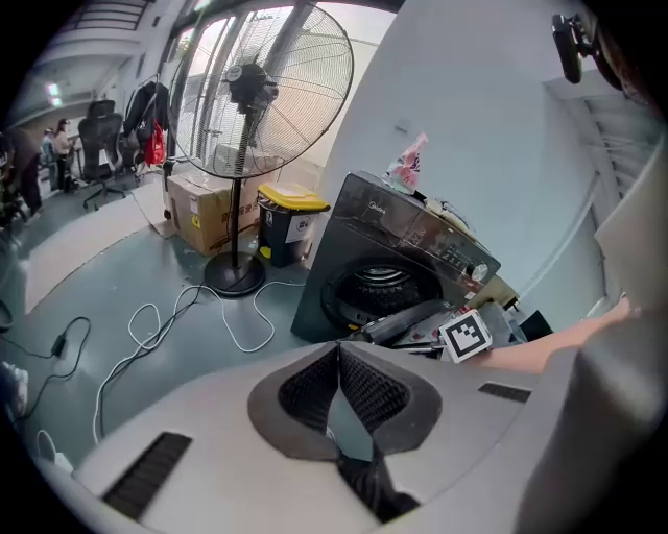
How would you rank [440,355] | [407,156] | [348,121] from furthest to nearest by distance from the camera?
1. [348,121]
2. [407,156]
3. [440,355]

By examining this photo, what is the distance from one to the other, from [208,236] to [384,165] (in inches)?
49.78

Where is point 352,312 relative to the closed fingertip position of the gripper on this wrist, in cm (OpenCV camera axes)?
(6.9, 16.1, 58.0)

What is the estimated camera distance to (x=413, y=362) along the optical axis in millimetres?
68

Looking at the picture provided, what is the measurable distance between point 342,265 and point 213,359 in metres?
0.76

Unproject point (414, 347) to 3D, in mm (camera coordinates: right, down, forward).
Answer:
(142, 148, 244)

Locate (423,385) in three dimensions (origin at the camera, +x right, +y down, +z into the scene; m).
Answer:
(0.035, 0.048, 0.048)

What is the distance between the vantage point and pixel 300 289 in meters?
1.10

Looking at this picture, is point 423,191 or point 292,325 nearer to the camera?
point 292,325

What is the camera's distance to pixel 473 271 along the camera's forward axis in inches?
15.49

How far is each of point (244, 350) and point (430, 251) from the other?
0.90 meters

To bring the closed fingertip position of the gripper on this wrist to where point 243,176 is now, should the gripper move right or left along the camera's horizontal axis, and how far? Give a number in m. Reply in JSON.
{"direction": "left", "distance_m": 0.364}

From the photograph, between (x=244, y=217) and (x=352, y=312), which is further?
(x=244, y=217)

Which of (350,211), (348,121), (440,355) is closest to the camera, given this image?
(440,355)

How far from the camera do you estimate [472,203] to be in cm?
87.5

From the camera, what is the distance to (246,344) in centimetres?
69.8

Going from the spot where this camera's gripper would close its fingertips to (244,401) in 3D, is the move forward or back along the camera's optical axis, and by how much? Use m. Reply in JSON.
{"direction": "back", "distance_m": 0.068}

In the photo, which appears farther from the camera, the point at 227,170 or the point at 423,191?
the point at 423,191

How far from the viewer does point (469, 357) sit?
175 millimetres

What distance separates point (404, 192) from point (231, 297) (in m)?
1.06

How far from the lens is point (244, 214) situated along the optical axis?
114.8cm

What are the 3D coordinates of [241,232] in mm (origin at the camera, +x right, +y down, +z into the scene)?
(-806, -283, 1228)

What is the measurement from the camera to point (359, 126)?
31.46 inches

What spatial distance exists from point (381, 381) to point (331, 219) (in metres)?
0.41

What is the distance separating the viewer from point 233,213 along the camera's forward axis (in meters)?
0.71

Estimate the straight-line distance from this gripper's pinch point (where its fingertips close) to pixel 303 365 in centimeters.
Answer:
4.6

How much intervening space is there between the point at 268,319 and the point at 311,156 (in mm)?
1359
